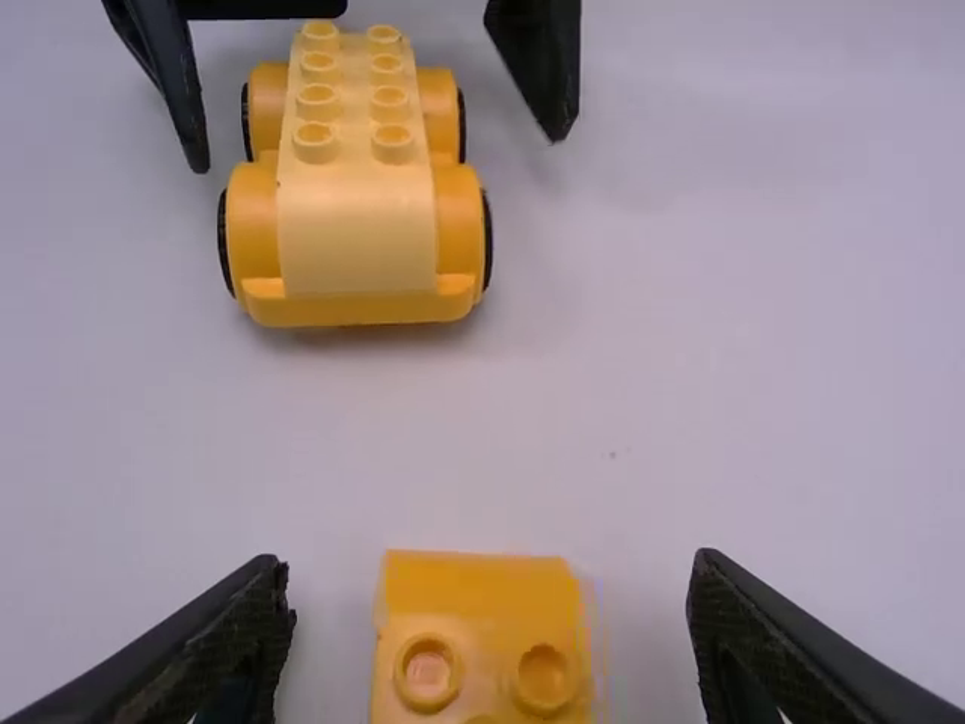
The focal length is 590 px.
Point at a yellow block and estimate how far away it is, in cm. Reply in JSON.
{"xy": [484, 634], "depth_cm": 8.6}
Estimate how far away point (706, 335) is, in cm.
16.1
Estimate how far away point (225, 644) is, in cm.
7.4
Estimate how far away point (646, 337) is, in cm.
15.8
